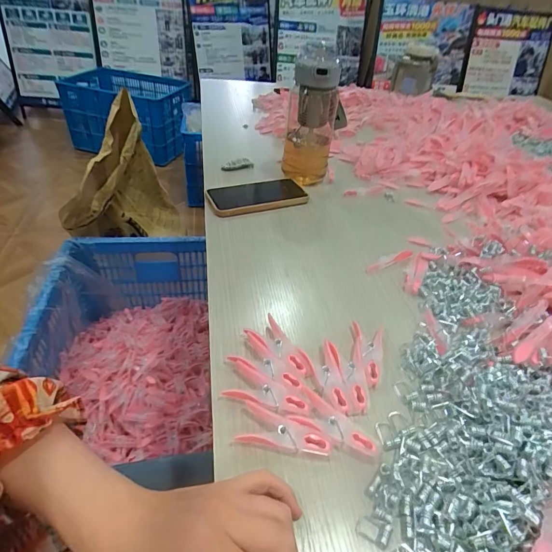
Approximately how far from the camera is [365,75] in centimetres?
236.9

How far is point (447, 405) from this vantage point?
338 mm

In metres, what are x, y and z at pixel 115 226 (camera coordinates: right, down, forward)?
(-0.557, -0.172, 1.286)

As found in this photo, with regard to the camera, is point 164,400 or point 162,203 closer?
point 164,400

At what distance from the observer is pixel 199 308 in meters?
1.172

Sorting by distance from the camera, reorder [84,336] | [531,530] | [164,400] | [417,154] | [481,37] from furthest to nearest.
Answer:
[481,37] > [84,336] > [164,400] > [417,154] > [531,530]

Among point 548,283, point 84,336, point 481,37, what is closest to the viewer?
point 548,283

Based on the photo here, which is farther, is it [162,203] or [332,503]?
[162,203]

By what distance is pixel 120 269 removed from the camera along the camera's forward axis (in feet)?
3.599

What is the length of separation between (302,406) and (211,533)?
137 mm

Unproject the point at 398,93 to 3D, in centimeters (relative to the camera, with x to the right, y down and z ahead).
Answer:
(35.7, -53.1, 108.1)

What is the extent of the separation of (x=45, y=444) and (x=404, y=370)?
0.315 m

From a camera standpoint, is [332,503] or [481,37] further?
[481,37]

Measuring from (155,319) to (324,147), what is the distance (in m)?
0.732

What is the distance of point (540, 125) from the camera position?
94.9 cm

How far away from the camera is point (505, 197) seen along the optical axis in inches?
25.24

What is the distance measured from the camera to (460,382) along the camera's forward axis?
34.8cm

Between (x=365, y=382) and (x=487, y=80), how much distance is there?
266.4cm

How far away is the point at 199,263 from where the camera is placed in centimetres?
111.9

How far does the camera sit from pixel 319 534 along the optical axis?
0.263 m

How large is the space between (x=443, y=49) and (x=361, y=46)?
48.6cm

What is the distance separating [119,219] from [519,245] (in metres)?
1.177

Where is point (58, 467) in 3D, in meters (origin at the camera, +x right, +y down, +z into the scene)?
(-0.155, 0.136, 0.263)
